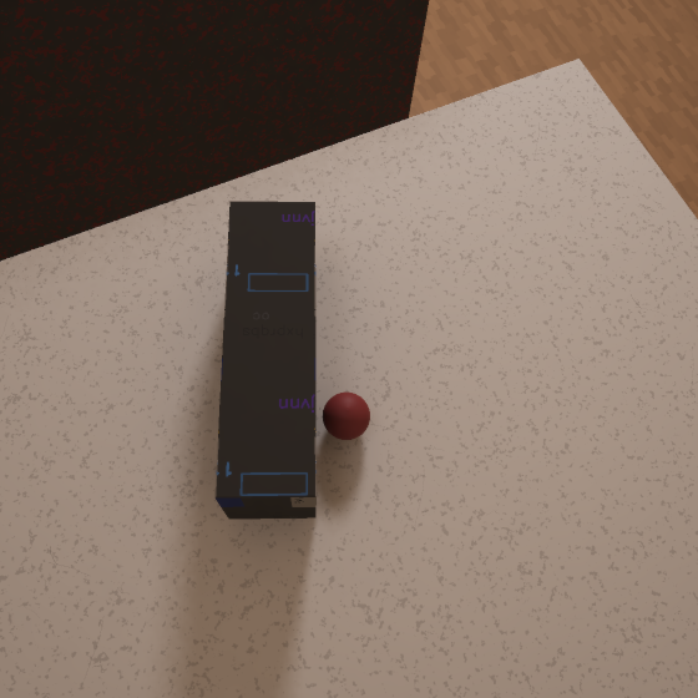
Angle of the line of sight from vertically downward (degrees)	23°
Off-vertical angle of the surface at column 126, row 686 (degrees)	90°
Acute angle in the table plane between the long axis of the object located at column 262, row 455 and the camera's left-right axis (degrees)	89°
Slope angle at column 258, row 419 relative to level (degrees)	0°
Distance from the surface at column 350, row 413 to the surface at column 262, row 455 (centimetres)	9 cm
